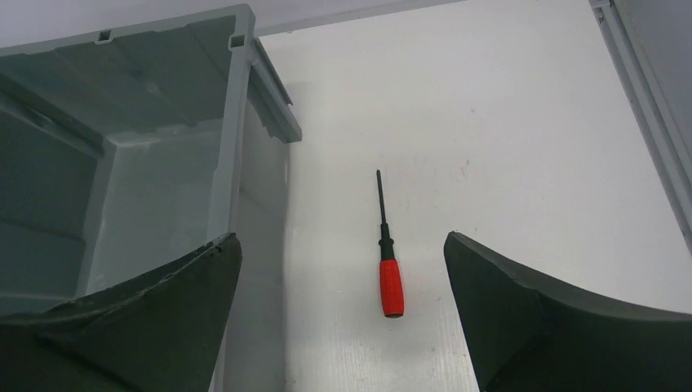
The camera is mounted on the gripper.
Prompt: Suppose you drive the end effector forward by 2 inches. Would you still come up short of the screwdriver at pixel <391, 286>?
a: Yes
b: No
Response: a: Yes

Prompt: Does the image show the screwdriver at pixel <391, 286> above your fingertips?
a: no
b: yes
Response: a: no

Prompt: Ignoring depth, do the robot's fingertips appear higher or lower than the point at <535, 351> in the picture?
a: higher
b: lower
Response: a: higher

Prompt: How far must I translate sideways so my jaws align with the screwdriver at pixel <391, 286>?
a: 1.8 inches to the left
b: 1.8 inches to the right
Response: b: 1.8 inches to the right

